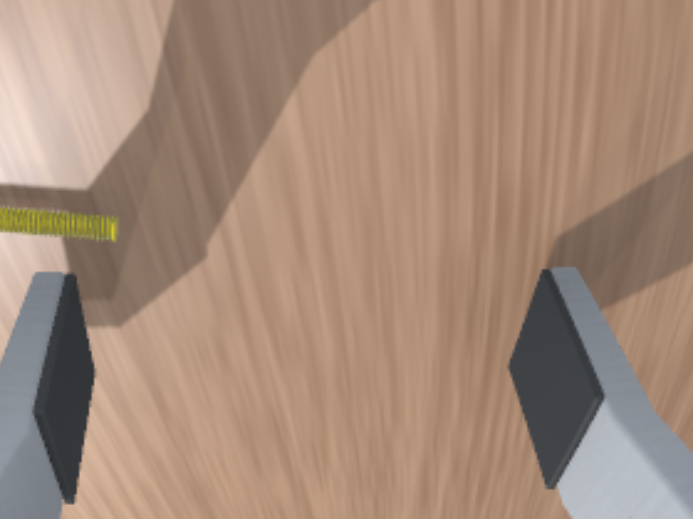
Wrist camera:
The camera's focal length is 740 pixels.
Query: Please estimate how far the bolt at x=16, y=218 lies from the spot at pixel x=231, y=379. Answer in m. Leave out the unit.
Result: 0.052
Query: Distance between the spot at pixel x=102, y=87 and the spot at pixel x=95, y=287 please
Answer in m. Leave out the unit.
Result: 0.038
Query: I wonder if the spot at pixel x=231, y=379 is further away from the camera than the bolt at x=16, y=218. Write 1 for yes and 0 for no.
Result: 1
